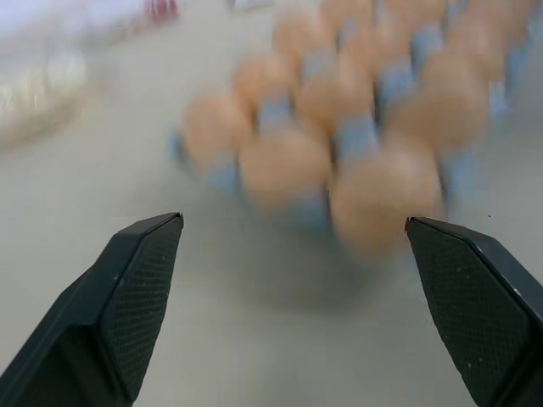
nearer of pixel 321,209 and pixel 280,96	Pixel 321,209
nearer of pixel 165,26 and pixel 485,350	Pixel 485,350
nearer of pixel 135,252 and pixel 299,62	Pixel 135,252
